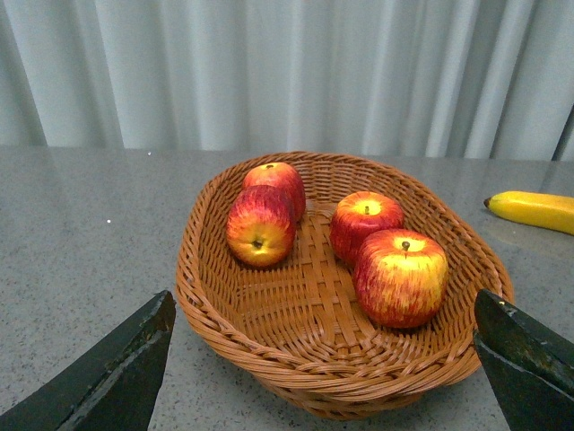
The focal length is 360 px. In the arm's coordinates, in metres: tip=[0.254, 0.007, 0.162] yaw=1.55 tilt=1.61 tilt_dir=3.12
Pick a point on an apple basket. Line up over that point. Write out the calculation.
Apple basket: at (268, 358)
Where the gripper would land: below the image
Error right in the image ≈ -0.016 m
Error up in the image ≈ 0.053 m
Image right, in the arm's axes = (cos(yaw), sin(yaw)) = (cos(1.55), sin(1.55)) = (0.021, 1.000)
Image up, in the arm's axes = (-sin(yaw), cos(yaw)) = (-1.000, 0.021)
Move = error right × image right + error up × image up = -0.016 × (0.021, 1.000) + 0.053 × (-1.000, 0.021) = (-0.053, -0.015) m
New position = tip + move = (0.254, 0.007) + (-0.053, -0.015) = (0.201, -0.008) m
Length of the move = √((-0.053)² + (-0.015)²) = 0.055 m
Lined up already (within 0.02 m)? 0.055 ≥ 0.02, so no
